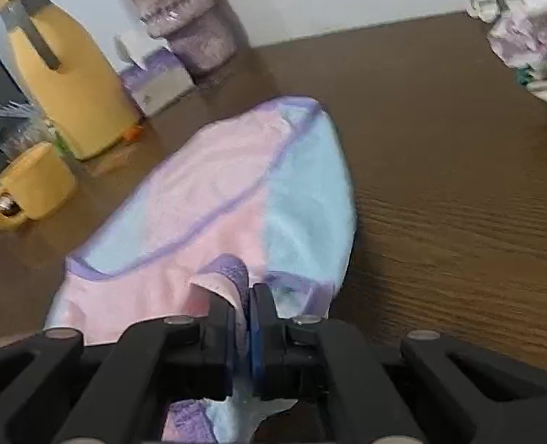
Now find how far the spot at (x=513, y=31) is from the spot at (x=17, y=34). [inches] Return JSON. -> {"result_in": 28.6}
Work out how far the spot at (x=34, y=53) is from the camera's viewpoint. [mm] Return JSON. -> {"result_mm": 754}
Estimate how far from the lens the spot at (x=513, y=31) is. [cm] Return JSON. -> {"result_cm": 32.1}
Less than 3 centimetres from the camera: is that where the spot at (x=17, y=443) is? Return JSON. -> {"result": false}
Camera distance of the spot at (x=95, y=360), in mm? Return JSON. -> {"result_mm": 85}
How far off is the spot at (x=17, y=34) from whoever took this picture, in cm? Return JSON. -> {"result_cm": 74.9}
